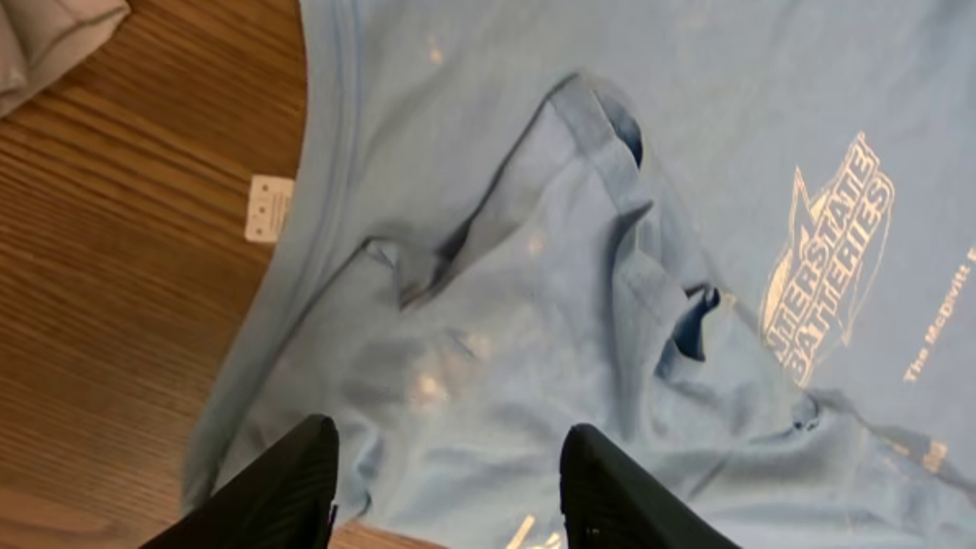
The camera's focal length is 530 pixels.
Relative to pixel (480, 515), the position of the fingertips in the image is higher.
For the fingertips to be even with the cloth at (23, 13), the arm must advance 12 centimeters.
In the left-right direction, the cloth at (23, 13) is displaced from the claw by 14 centimeters left.
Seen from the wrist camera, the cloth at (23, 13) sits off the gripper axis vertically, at 7 centimeters up.
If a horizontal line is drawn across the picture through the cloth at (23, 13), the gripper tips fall below it.
